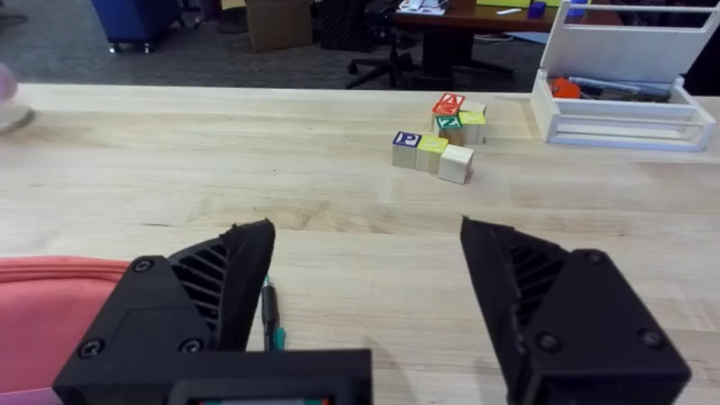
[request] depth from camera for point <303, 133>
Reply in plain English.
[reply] In camera coordinates, point <303, 133> has a depth of 54.7 cm.
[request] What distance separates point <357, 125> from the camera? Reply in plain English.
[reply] Along the camera's viewing axis, point <357, 125> is 56.2 cm out.
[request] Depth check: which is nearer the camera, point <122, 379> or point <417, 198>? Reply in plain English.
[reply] Comparing point <122, 379> with point <417, 198>, the nearer to the camera is point <122, 379>.
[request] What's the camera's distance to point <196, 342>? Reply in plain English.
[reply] Point <196, 342> appears at a camera distance of 10.9 cm.
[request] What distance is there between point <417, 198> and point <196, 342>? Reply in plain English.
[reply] As the crow flies, point <417, 198> to point <196, 342> is 35.0 cm.
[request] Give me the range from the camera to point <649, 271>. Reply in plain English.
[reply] The picture puts point <649, 271> at a depth of 36.2 cm.
